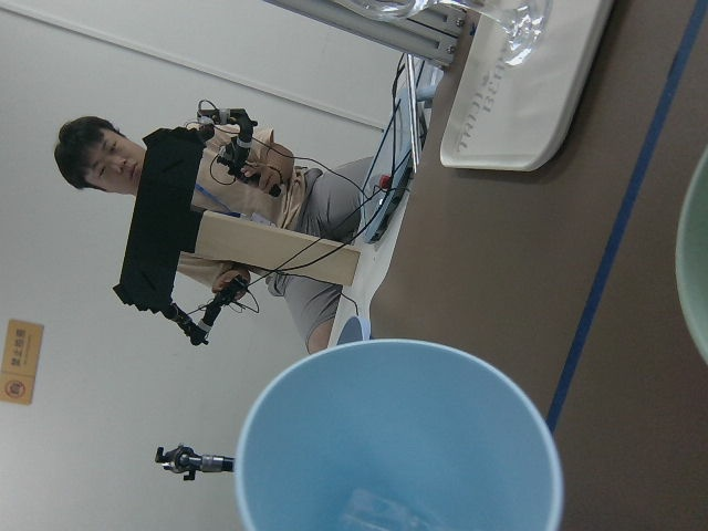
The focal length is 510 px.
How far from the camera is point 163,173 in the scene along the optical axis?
1.17 metres

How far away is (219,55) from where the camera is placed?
2.36 meters

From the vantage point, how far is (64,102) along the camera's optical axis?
2.24m

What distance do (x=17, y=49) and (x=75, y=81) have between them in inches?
10.14

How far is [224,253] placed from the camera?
1.24m

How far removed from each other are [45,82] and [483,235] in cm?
241.4

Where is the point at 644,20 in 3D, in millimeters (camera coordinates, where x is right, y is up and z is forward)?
(179, 153, 315)

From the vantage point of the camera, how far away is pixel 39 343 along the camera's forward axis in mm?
2360

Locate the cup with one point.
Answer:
(397,444)

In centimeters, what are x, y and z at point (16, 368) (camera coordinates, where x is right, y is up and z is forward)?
(-155.8, -46.3, 235.8)

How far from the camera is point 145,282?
1208mm

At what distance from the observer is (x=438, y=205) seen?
569 millimetres

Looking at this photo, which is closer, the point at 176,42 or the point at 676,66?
the point at 676,66

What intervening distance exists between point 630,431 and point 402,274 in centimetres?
39.2

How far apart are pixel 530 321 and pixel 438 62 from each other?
398 millimetres

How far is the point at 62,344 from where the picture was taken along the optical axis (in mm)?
2393

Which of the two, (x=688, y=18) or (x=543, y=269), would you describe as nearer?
(x=688, y=18)

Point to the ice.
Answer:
(377, 511)
